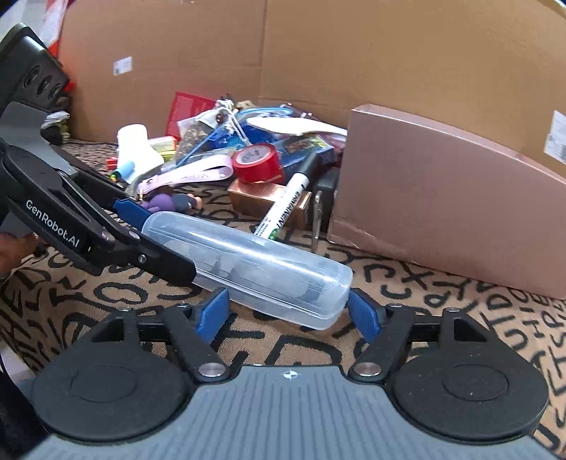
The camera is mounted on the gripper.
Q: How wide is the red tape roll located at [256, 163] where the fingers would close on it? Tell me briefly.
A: Approximately 4.8cm.
